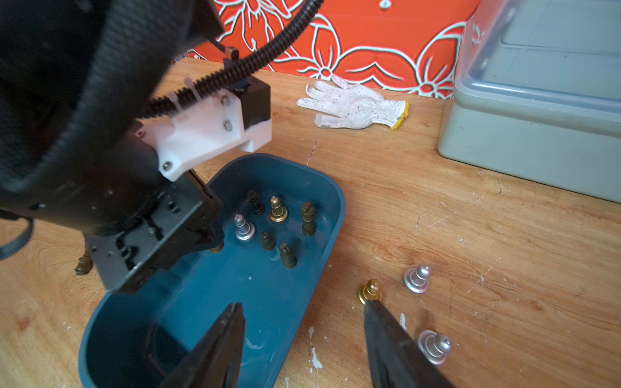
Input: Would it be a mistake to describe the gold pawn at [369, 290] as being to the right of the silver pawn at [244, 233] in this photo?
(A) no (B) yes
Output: (A) no
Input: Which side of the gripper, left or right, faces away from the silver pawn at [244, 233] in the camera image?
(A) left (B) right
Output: (B) right
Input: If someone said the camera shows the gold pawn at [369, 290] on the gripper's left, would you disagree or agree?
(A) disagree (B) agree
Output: (A) disagree
